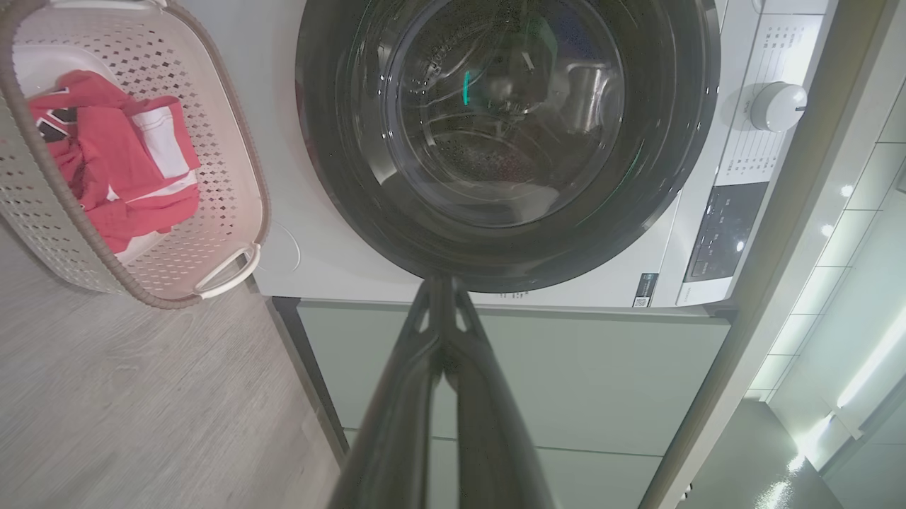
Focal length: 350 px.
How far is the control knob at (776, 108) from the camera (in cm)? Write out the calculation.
Actual size ≈ 5.6 cm
Opposite edges: (772, 130), (781, 82)
Apparent size = √((781 − 772)² + (130 − 82)²) = 49 px
Distance = focal length × actual size ÷ apparent size = 350 × 5.6 ÷ 49 = 40.0 cm
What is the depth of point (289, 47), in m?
0.445
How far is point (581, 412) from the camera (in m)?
0.762
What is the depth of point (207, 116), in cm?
45.9
